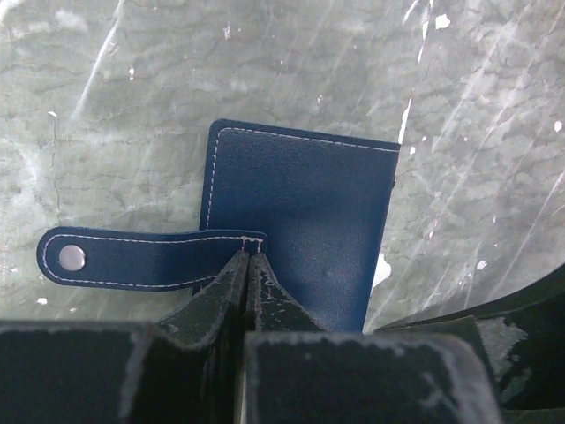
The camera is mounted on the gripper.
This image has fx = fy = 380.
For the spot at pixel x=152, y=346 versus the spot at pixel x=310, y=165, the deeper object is the spot at pixel x=310, y=165.
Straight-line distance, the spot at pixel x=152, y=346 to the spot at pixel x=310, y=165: 0.12 m.
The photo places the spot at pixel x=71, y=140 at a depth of 0.13 m.
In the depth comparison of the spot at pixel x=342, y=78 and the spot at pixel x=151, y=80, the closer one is the spot at pixel x=151, y=80.
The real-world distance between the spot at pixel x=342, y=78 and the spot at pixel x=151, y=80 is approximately 0.08 m.
